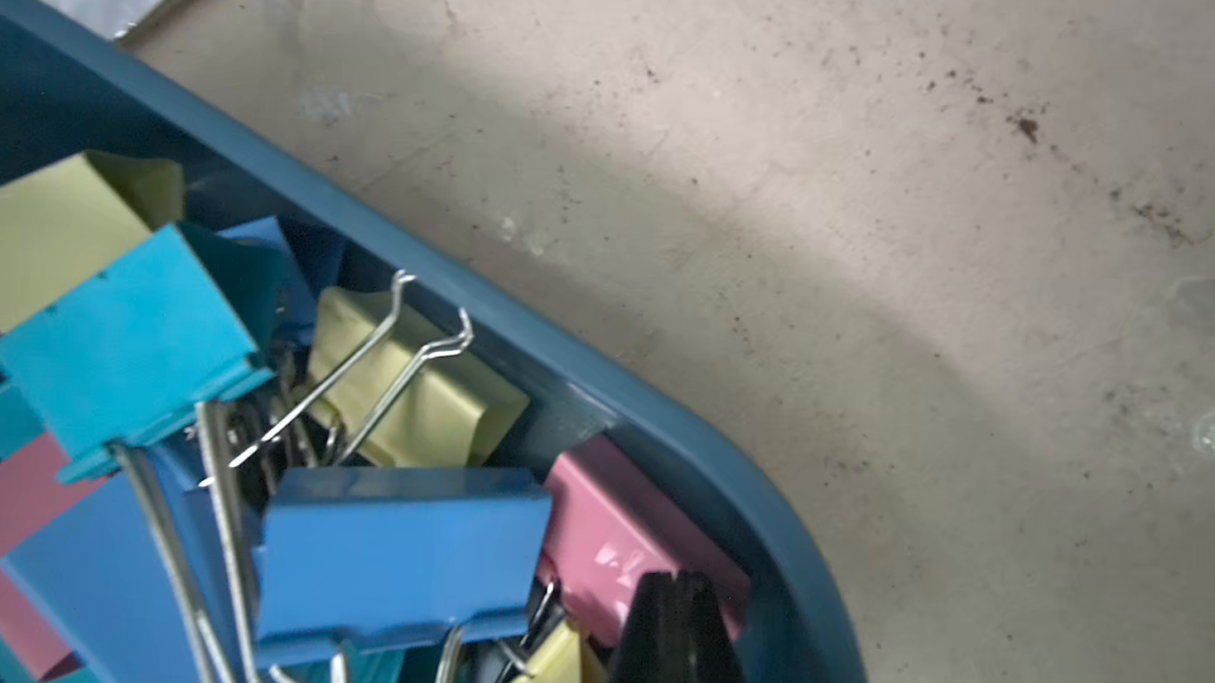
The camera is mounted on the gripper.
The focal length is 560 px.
Before I do anything, I need to know how wide the blue clip at pixel (149, 340) is.
3.2 centimeters
How far away does the blue clip at pixel (149, 340) sit from the point where this was shot?
11.5 centimeters
